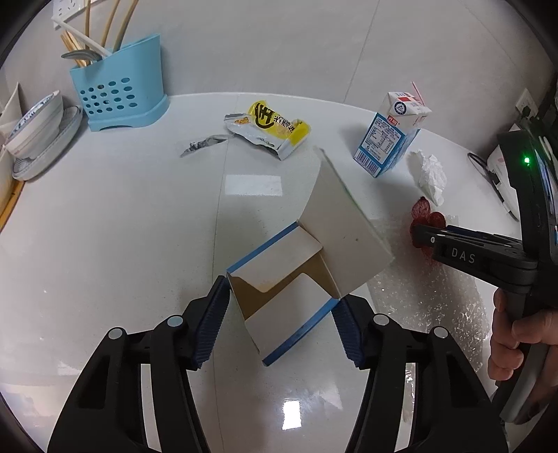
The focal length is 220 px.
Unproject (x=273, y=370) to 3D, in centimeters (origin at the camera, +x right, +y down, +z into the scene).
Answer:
(-0.3, 10.6, 13.5)

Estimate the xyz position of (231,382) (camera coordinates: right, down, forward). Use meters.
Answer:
(-0.034, 0.114, 0.126)

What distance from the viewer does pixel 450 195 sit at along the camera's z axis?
10.56 inches

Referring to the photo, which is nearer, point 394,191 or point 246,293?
point 246,293

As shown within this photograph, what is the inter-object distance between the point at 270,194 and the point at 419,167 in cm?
25.8

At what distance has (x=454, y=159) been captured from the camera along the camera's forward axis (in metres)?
0.34

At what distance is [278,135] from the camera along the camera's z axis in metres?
0.24

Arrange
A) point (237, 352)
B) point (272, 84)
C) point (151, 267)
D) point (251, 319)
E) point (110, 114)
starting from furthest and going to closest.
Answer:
point (272, 84), point (110, 114), point (151, 267), point (237, 352), point (251, 319)

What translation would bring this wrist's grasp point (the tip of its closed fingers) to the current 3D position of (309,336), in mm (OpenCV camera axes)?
(25, 49, 21)

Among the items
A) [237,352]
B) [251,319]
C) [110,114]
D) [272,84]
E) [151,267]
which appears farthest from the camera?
[272,84]

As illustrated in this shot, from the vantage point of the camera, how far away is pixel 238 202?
0.20 metres

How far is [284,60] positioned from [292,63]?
13 millimetres

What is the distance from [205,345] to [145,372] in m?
0.11

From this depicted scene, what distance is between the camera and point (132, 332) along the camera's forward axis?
130 mm

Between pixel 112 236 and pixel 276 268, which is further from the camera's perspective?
pixel 112 236

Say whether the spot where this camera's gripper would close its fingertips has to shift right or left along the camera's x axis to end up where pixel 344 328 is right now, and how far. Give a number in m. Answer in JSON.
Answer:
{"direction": "right", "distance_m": 0.030}

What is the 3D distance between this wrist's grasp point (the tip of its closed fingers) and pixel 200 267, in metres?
0.07

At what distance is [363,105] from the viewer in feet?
1.11

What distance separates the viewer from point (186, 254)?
171mm

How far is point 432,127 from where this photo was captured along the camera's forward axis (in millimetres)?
363

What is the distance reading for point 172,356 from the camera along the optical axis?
5.5cm

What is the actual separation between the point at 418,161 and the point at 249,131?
27.6 centimetres

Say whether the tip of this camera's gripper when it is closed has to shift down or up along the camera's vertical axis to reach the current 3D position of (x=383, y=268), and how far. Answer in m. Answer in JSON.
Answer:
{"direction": "up", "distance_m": 0.019}

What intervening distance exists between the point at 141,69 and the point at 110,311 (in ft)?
0.93

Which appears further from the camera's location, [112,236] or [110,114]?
[110,114]

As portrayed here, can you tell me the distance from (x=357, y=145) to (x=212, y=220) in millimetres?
226

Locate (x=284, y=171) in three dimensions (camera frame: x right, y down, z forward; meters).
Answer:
(0.008, -0.062, 0.230)
